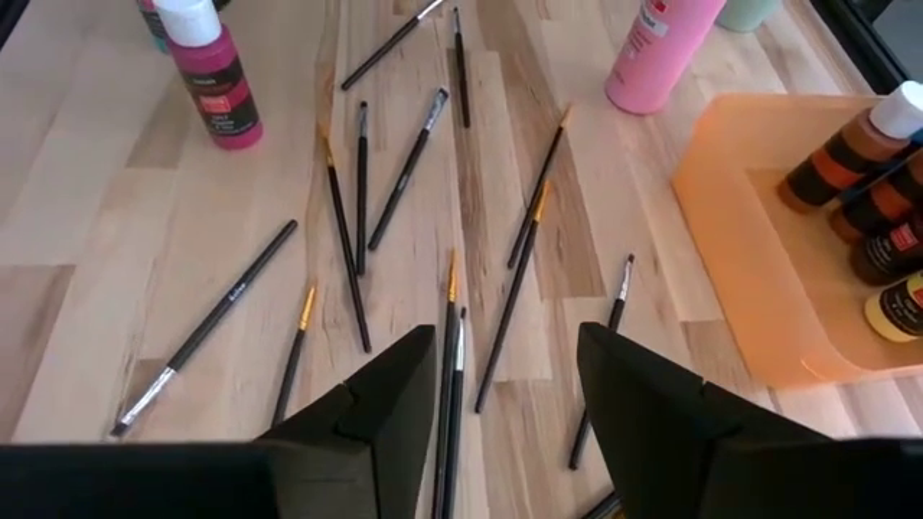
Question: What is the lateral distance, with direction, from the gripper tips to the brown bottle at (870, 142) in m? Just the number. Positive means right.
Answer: 0.238

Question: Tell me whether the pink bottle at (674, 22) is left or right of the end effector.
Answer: right

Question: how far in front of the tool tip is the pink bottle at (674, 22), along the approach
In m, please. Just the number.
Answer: 0.251

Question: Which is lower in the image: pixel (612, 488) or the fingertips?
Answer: pixel (612, 488)

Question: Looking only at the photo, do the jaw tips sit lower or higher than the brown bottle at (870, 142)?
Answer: lower

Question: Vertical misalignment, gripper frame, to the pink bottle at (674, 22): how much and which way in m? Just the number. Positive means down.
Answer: -0.096

